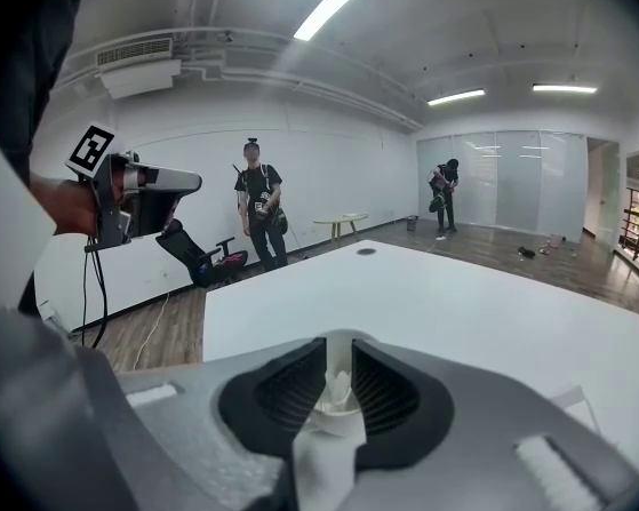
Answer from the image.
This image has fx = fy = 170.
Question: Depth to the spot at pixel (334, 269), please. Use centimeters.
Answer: 46 cm

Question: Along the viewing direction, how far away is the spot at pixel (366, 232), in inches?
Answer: 143 in

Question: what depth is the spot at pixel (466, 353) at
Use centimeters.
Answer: 15 cm

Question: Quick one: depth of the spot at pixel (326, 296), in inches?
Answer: 13 in

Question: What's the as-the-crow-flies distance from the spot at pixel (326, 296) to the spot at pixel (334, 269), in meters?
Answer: 0.13 m

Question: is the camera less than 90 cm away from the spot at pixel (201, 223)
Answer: no

